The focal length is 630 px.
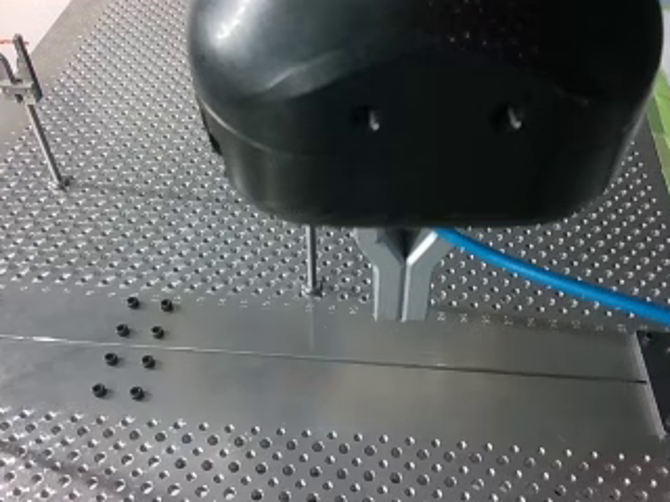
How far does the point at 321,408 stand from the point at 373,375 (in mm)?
53

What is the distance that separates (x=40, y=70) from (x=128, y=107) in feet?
0.498

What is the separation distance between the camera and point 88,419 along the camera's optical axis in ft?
1.637

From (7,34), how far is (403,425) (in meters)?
1.677

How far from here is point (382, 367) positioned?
1.750ft

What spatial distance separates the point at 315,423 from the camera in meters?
0.497

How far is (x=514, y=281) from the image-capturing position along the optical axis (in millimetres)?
600

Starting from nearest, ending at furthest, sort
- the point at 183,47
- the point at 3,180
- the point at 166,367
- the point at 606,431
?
the point at 606,431
the point at 166,367
the point at 3,180
the point at 183,47

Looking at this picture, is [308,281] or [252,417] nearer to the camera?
[252,417]

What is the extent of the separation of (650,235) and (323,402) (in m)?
0.382

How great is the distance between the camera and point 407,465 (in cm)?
47.6

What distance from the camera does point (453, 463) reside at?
18.66 inches

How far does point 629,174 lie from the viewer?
0.710 meters

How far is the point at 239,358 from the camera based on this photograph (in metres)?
0.539

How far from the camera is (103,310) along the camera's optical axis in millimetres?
573

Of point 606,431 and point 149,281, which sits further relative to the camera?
point 149,281

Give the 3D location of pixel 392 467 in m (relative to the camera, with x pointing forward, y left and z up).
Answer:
(0.472, -0.043, -0.162)

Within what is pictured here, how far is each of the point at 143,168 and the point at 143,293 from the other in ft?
0.600

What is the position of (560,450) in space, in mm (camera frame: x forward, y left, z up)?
(482, -172, -153)

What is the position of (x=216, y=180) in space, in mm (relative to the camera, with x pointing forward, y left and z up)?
(697, 128, 76)

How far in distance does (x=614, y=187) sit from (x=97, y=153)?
0.575 metres

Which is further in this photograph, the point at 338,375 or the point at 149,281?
the point at 149,281

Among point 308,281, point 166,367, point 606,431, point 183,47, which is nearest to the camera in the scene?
point 606,431
